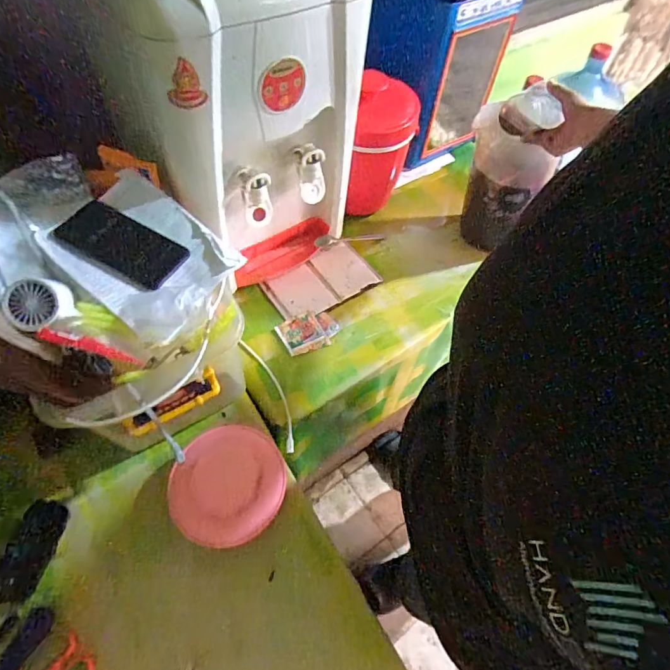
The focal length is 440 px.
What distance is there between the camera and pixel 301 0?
0.501 meters

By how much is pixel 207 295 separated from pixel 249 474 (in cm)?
26.5

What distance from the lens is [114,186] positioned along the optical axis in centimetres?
59.2

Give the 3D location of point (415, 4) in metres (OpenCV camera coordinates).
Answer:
(0.138, -0.567, 0.728)

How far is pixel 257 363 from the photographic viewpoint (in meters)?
0.752

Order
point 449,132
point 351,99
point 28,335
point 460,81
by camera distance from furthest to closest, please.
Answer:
point 449,132 > point 460,81 > point 351,99 > point 28,335

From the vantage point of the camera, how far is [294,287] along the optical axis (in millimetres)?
836

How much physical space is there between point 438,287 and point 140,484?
0.614 m

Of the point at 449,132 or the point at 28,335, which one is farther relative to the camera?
the point at 449,132

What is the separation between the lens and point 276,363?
764mm

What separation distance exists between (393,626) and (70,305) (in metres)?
1.144

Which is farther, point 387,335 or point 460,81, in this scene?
point 460,81

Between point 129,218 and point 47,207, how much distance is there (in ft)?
0.327

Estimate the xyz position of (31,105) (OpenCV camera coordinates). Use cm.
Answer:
(-36.4, -27.6, 52.6)

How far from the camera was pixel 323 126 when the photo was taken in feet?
2.206

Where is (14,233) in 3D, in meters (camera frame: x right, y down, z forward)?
(-0.392, -0.124, 0.543)

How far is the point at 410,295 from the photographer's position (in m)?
0.852

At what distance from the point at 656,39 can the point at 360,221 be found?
79.12 inches

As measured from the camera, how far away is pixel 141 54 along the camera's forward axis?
46.2 cm

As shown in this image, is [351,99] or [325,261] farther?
[325,261]

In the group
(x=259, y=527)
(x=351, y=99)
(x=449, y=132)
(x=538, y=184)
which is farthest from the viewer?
(x=449, y=132)

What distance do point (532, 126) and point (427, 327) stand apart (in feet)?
1.220

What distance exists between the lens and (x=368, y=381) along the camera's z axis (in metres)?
0.807
